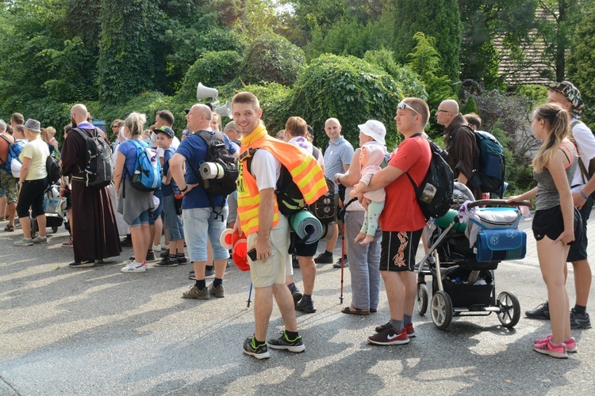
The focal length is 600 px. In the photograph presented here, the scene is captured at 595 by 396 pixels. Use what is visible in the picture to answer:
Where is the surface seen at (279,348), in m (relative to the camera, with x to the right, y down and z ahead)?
(-0.15, 1.24, 4.89)

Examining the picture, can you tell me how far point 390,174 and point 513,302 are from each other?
1.72 m

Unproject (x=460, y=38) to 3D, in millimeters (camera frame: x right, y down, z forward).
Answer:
(5644, -5534, 20688)

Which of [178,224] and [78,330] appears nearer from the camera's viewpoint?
[78,330]

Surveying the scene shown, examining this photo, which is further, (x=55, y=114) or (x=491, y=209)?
(x=55, y=114)

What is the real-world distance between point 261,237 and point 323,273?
3461 millimetres

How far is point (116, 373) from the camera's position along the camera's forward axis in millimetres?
4477

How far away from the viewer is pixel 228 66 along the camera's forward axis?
63.1 feet

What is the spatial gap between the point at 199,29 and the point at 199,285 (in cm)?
1877

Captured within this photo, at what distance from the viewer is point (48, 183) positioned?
1054 cm

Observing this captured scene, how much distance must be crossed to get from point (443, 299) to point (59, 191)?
821 cm

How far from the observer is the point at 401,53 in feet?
68.4

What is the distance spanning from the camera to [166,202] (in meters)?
8.62

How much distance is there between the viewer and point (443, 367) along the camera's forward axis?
4.52 meters

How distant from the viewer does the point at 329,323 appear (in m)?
5.65

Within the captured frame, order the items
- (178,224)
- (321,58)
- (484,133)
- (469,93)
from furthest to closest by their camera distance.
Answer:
(469,93) → (321,58) → (178,224) → (484,133)

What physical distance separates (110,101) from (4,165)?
37.3ft

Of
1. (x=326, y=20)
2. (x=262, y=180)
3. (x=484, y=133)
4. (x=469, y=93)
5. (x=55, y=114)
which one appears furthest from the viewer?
(x=326, y=20)

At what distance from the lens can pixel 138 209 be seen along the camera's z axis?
26.2 feet

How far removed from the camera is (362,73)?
11336mm

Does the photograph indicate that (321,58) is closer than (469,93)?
Yes

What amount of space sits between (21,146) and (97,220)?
4360 mm

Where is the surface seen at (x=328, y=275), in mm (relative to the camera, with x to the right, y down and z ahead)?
(405, 999, 7715)
